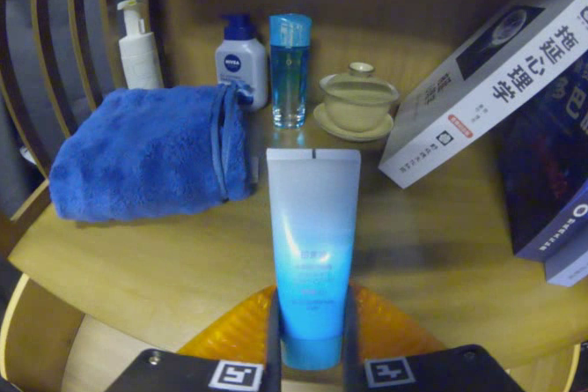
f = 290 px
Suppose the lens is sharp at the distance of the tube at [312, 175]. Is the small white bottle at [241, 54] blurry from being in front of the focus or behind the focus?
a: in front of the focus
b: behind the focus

b: behind the focus

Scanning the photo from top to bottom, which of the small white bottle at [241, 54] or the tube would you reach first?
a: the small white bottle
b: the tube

a: the small white bottle

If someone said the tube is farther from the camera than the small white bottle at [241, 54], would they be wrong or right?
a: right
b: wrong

b: wrong

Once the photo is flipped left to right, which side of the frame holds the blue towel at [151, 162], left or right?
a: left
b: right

b: right

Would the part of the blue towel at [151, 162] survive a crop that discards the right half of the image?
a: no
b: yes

b: yes

